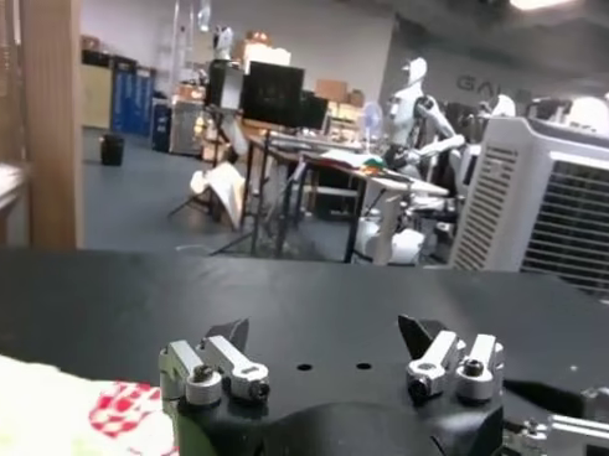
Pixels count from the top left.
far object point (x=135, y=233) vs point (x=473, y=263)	point (x=135, y=233)
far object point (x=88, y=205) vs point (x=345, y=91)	point (x=345, y=91)
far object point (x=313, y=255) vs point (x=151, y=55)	point (x=151, y=55)
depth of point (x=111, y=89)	675cm
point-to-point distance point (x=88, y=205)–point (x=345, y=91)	503cm
